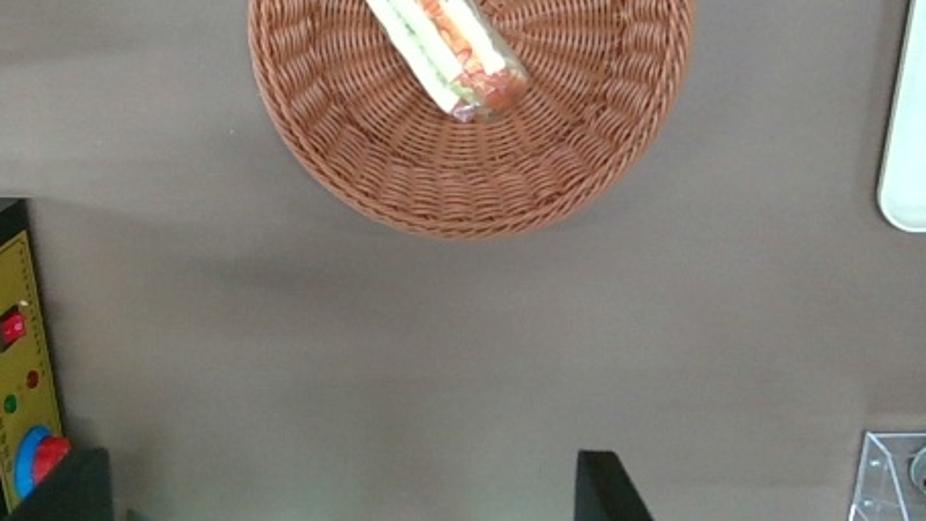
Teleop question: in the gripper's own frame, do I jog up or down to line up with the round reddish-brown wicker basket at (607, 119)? Go up.
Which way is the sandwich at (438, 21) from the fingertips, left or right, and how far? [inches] Just about 1.3 in to the right.
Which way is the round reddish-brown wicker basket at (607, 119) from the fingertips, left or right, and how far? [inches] Just about 6.2 in to the right.
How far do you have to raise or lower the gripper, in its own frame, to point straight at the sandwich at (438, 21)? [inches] You'd move 4.4 in up.
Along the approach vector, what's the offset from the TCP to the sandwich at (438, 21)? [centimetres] 33.8 cm along the approach axis.
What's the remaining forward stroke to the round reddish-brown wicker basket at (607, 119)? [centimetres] 41.4 cm in the pointing direction.
